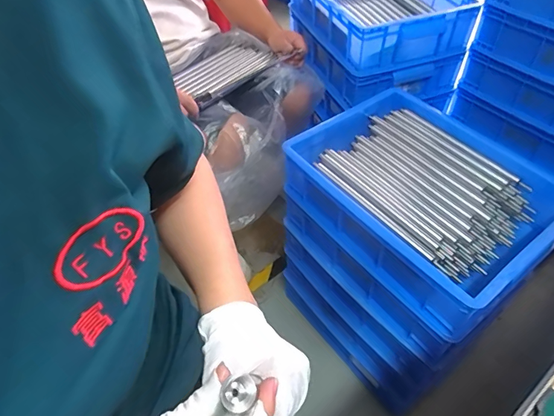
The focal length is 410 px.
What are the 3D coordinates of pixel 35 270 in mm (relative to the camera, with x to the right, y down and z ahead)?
(-107, 27, 185)

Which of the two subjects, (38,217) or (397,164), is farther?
(397,164)

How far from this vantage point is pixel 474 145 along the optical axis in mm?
705

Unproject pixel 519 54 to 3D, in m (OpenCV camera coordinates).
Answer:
(0.519, -0.330, 0.842)

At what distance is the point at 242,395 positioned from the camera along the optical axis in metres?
0.228

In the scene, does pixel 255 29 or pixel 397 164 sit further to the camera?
pixel 255 29

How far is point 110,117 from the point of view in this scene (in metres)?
0.201

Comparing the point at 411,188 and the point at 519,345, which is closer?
the point at 411,188

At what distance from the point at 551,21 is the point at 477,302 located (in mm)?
613

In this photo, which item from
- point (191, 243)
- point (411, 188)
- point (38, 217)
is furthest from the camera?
point (411, 188)

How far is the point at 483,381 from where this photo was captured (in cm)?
95.9

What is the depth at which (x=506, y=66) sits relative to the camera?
878 mm

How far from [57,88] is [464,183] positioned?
639 millimetres

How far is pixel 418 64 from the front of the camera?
880 mm

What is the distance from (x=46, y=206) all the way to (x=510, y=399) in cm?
105.7

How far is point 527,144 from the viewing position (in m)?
0.923

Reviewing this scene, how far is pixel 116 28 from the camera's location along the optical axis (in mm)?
205

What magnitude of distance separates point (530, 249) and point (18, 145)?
562 millimetres

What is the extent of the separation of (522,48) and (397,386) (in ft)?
2.424

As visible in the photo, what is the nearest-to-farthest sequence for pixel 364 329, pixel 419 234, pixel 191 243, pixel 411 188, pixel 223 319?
pixel 223 319 → pixel 191 243 → pixel 419 234 → pixel 411 188 → pixel 364 329

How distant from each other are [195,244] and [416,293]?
1.274ft

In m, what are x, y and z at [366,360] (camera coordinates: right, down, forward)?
(0.189, 0.322, 0.863)

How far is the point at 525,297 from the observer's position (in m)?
1.027
